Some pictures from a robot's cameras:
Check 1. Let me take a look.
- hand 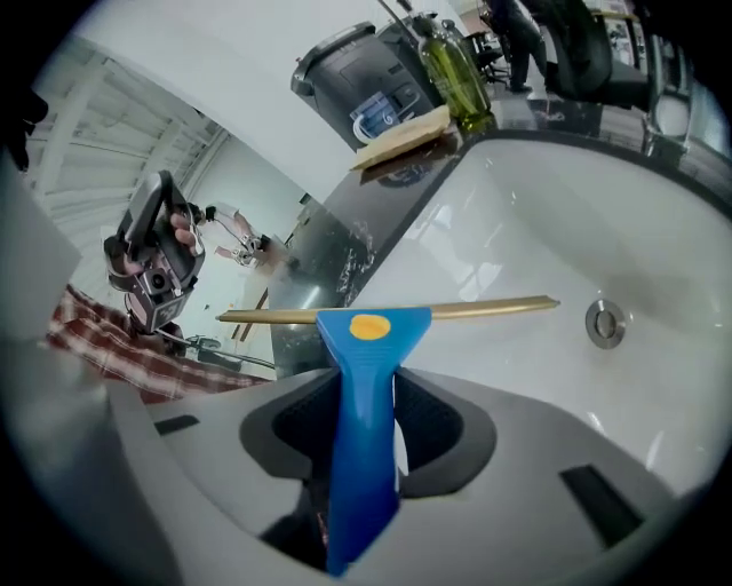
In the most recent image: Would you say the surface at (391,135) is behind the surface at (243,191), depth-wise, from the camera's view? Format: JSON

{"answer": false}

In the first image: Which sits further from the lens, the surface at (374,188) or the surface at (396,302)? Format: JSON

{"answer": "surface at (374,188)"}

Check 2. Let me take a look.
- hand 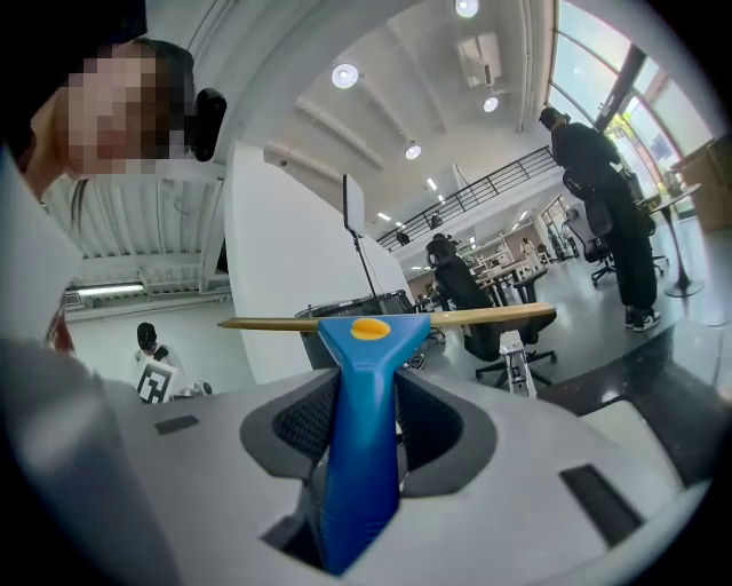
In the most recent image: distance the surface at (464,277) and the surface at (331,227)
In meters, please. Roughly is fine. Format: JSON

{"answer_m": 2.70}

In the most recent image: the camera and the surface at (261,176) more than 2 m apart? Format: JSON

{"answer": false}

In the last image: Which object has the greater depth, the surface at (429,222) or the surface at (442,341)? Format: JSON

{"answer": "surface at (429,222)"}

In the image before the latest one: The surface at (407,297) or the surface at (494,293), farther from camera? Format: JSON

{"answer": "surface at (407,297)"}

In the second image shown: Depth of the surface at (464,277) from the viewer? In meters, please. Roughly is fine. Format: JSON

{"answer_m": 0.89}

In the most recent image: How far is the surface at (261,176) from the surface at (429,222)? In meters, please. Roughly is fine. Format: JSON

{"answer_m": 6.55}

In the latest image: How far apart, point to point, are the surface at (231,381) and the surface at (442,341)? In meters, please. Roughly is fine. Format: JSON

{"answer_m": 4.34}

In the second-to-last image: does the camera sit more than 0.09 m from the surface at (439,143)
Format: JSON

{"answer": true}

